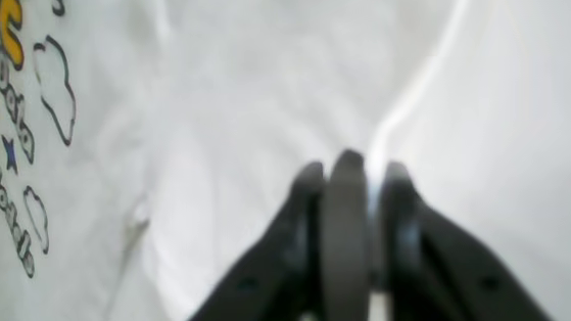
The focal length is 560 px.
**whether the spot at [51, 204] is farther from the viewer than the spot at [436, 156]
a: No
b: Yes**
b

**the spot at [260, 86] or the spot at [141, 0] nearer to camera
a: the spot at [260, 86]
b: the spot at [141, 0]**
a

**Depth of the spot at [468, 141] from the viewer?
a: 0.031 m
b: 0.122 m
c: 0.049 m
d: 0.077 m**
b

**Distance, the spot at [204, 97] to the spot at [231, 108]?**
0.017 m

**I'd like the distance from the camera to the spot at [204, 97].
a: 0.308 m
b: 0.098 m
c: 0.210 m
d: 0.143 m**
c

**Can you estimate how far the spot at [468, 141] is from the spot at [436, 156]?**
0.008 m

